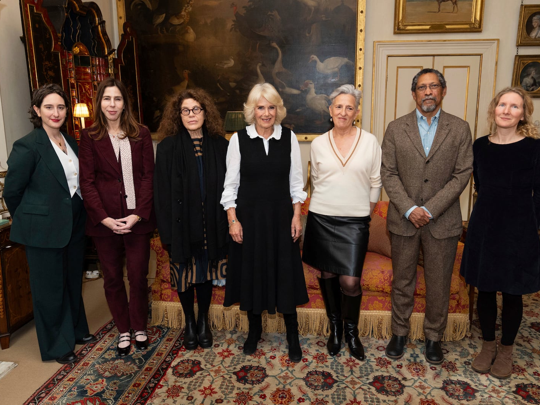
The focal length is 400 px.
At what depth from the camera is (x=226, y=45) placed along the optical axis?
5695mm

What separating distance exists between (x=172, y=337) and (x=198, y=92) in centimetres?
180

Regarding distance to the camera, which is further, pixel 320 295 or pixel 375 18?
pixel 375 18

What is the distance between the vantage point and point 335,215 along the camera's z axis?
2.50 m

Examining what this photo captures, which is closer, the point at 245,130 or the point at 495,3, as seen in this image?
the point at 245,130

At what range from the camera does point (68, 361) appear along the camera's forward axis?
8.88 ft

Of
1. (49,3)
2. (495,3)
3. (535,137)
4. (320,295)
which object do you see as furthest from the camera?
(495,3)

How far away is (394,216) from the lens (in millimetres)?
2555

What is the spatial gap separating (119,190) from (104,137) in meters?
0.35

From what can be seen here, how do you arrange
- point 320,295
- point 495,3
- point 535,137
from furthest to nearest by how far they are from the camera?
point 495,3, point 320,295, point 535,137

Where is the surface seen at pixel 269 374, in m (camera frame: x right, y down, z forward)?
(0.00, 1.09, 2.53)

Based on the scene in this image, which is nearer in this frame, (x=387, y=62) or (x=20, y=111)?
(x=20, y=111)

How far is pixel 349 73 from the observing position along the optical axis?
5.60m

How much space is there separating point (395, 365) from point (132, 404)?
5.38 ft

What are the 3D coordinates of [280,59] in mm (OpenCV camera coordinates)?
(151, -2023, 5647)

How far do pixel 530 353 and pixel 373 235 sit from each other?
4.38ft

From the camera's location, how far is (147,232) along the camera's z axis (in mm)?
2690

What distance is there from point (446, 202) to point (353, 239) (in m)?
0.59

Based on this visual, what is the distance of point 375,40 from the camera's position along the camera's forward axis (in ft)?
18.2

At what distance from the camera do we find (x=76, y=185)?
2674 mm

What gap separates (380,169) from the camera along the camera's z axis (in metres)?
2.58

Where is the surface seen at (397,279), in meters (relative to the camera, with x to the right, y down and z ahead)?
(0.84, 0.50, 2.62)

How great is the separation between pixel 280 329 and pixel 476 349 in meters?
1.40
